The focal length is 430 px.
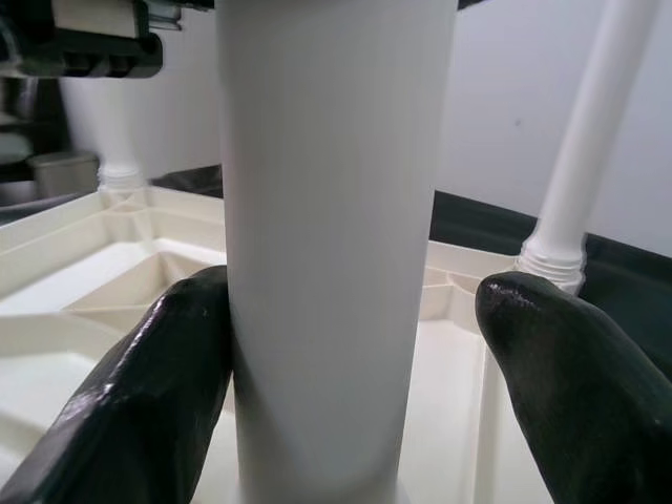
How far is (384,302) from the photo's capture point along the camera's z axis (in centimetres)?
7.2

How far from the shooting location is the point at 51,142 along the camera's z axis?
32.07 inches

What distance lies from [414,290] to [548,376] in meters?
0.026

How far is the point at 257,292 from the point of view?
0.071 m

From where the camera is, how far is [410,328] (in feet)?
0.260

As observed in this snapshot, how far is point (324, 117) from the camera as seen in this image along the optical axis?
6.1cm

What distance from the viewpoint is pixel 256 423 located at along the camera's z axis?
79 mm

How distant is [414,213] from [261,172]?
0.084 ft

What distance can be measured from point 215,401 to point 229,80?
0.052m

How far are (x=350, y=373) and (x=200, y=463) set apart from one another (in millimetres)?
28

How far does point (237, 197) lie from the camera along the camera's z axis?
2.73 inches

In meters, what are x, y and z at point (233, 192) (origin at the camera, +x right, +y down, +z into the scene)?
(-0.017, -0.009, 0.070)

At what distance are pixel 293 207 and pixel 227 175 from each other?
1.4 centimetres

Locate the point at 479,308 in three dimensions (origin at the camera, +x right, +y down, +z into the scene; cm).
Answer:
(3.3, 1.4, 9.7)

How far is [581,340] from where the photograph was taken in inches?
2.61

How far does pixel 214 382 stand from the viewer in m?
0.070

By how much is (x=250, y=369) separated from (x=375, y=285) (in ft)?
0.091

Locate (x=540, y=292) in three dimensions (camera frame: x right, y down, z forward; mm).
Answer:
(39, 9, 80)
